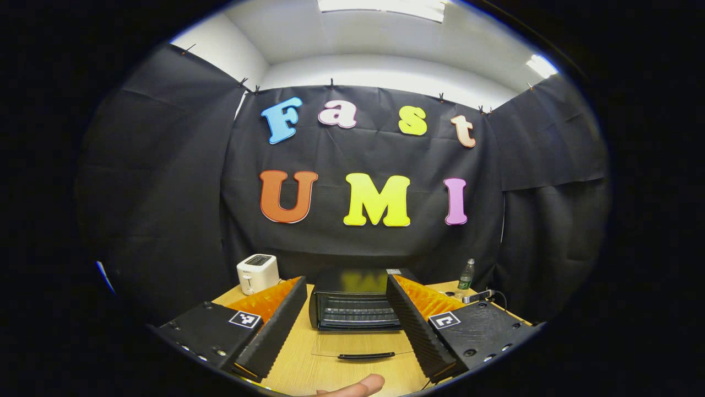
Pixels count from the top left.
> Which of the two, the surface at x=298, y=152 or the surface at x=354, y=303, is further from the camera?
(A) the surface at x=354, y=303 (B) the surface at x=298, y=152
(B)
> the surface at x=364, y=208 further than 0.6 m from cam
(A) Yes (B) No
(A)
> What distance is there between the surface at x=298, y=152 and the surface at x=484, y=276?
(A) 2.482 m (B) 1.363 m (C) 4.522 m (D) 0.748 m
(B)
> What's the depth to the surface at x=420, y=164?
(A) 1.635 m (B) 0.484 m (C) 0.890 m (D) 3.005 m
(C)
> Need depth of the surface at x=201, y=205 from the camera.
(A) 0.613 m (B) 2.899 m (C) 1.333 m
(A)
